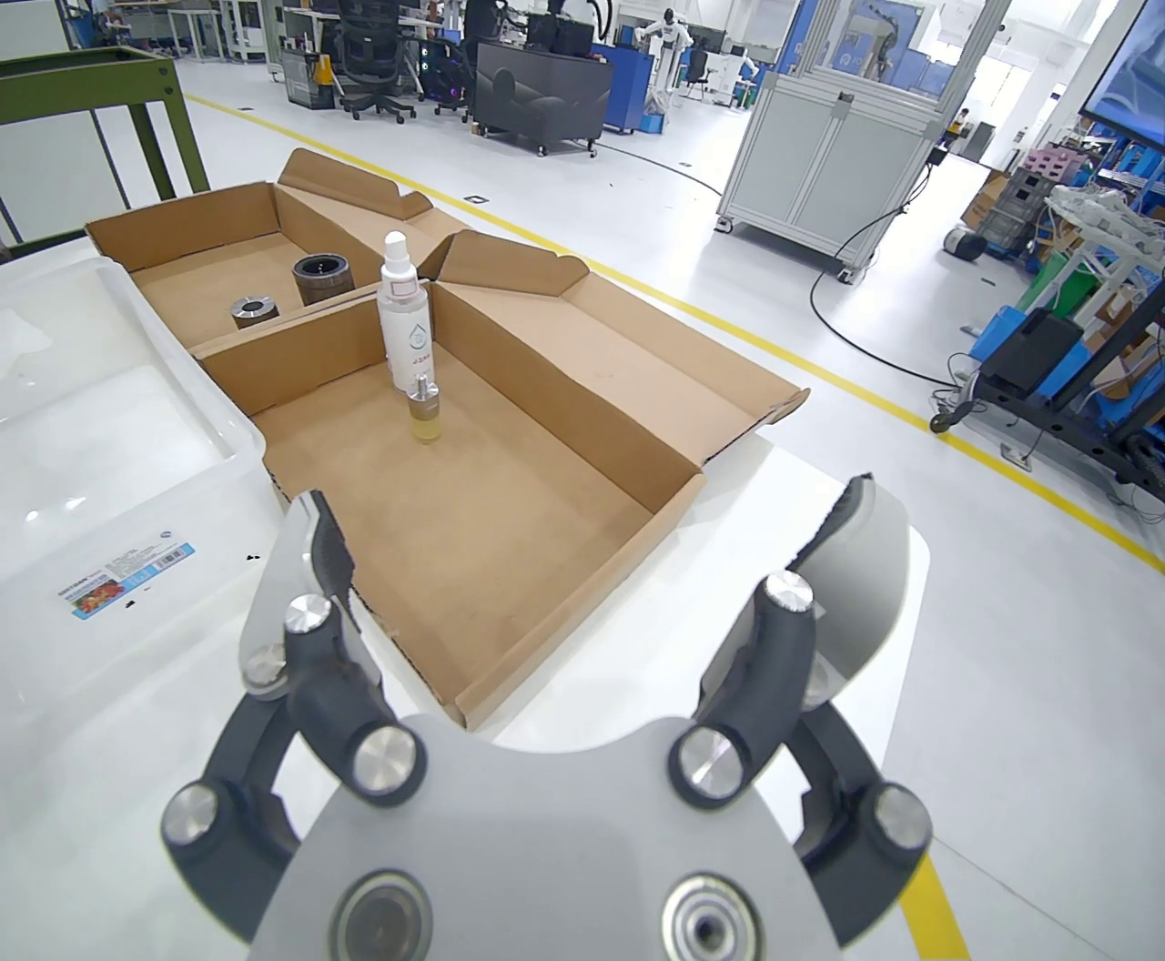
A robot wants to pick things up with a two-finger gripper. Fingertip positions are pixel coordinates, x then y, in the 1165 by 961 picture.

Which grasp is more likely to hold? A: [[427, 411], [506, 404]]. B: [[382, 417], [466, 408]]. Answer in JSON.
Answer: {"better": "B", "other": "finger_hits_object"}

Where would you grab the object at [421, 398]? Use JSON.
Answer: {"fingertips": [[400, 409], [449, 408]]}

